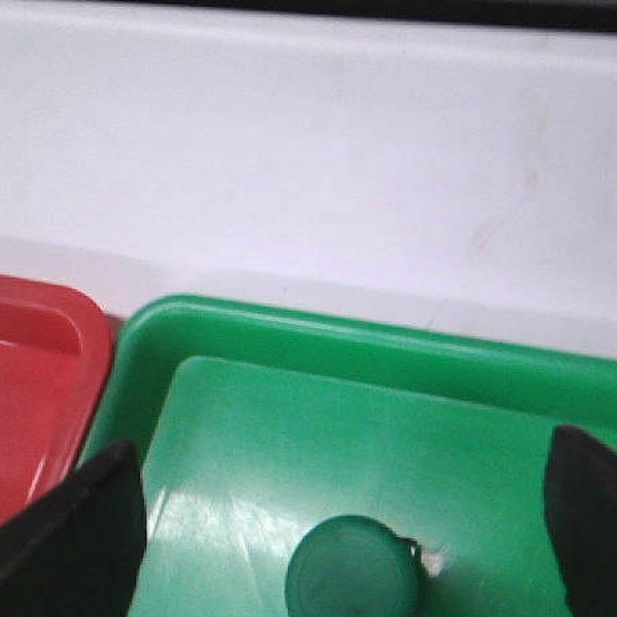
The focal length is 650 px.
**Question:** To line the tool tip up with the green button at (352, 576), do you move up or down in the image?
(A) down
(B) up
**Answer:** (A) down

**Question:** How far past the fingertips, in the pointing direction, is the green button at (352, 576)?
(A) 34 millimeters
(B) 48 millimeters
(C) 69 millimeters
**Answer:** (B) 48 millimeters

